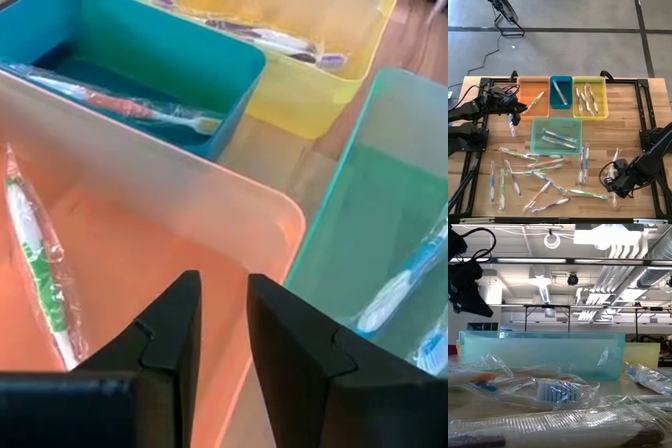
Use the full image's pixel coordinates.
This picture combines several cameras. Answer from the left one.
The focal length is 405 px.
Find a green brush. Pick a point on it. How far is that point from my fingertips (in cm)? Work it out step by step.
Where the fingertips would meet: at (225, 298), depth: about 11.0 cm
Green brush: at (42, 276), depth: about 24.2 cm
Forward = object depth - fingertip depth = 24.2 - 11.0 = 13.2 cm
Right of the fingertips: about -9.7 cm
Down from the fingertips: about 1.0 cm
Straight-line distance = sqrt(forward^2 + right^2 + down^2) = sqrt(13.2^2 + (-9.7)^2 + 1.0^2) = 16.4 cm
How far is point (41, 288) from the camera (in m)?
0.24
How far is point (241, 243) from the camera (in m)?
0.26
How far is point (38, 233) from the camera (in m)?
0.26
